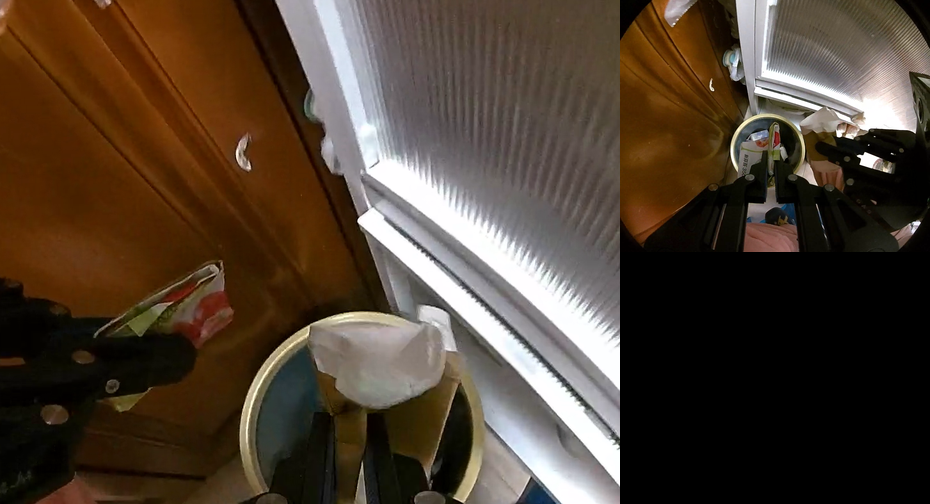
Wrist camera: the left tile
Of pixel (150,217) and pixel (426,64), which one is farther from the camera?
Pixel (150,217), by depth.
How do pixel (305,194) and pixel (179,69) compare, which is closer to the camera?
Pixel (179,69) is the nearer one.
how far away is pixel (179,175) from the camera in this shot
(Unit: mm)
It's roughly 338 millimetres from the lens.
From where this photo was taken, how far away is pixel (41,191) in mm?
Maybe 261 millimetres.
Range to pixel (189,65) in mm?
About 285 millimetres.
